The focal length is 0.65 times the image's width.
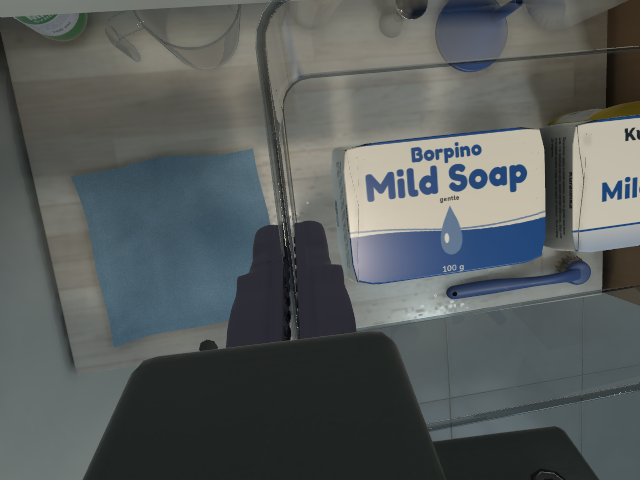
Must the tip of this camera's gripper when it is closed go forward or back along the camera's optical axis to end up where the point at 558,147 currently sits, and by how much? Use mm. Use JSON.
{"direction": "forward", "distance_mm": 28}

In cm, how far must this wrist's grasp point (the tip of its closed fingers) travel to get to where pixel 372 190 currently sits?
4.1

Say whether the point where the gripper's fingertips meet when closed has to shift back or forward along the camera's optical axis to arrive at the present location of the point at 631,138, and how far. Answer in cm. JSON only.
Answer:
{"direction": "forward", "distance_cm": 2.1}

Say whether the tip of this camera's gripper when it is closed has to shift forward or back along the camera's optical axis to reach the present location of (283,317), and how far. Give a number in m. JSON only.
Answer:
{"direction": "back", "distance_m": 0.057}

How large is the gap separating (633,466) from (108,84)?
2.539 m

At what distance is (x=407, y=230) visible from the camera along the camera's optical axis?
182 mm

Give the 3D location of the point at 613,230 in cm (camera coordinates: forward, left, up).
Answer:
(19.6, -13.6, 0.4)

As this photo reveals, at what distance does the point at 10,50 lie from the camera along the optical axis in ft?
1.868

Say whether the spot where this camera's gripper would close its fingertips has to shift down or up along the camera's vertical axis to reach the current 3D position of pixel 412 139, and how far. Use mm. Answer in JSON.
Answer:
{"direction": "up", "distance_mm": 43}

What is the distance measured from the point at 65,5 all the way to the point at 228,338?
0.554ft

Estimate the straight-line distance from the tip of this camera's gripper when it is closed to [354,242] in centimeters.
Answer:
2.9

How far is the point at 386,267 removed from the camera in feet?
0.601

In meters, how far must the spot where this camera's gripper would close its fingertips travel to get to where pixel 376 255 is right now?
0.039

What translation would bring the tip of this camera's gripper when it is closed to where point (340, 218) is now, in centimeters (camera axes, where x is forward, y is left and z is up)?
(2.5, -2.1, 1.1)

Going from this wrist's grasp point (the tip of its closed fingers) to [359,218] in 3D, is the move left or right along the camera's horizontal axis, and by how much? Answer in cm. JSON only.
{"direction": "right", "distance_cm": 2.8}

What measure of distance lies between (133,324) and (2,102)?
1.161 feet

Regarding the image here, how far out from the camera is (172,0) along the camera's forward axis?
18.6cm

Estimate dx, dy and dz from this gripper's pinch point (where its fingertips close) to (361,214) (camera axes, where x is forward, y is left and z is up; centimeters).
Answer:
(0.9, -2.9, 1.2)

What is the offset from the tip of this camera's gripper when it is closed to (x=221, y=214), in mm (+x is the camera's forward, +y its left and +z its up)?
(472, 138, 39)

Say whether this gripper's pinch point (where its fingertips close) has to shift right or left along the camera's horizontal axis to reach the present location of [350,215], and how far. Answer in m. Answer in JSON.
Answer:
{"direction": "right", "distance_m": 0.024}
